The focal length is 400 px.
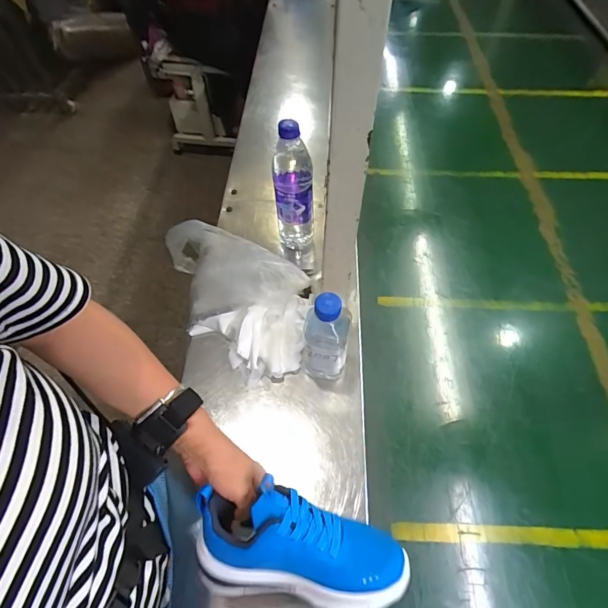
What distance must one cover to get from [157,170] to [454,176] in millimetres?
1450

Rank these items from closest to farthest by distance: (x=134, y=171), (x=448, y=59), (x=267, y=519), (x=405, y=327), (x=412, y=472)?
(x=267, y=519), (x=412, y=472), (x=405, y=327), (x=448, y=59), (x=134, y=171)

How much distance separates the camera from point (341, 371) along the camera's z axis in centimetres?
56.0

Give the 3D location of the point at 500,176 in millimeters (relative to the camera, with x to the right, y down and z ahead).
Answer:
(410, -267, 830)

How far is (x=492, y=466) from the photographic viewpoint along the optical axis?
0.53 metres

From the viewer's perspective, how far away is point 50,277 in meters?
0.27

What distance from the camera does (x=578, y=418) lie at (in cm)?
55.7

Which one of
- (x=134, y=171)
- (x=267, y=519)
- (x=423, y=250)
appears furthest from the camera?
(x=134, y=171)

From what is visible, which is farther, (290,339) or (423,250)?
(423,250)

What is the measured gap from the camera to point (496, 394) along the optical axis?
585 millimetres

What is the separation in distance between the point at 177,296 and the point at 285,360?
1.03m

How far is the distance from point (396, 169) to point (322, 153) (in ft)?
0.53

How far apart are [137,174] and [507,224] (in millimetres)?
1538

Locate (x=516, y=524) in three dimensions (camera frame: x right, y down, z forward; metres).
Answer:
(0.266, 0.276, 0.492)

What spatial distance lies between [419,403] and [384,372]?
6.7 centimetres

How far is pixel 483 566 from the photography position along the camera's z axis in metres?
0.47

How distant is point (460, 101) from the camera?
0.98 metres

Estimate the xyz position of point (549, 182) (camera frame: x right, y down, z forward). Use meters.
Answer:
(0.519, -0.256, 0.840)

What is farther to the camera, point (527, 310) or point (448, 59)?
point (448, 59)

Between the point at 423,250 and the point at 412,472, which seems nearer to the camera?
the point at 412,472

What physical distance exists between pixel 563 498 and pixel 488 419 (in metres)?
0.12

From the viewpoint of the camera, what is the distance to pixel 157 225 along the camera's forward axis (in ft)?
5.18

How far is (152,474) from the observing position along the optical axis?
386 mm
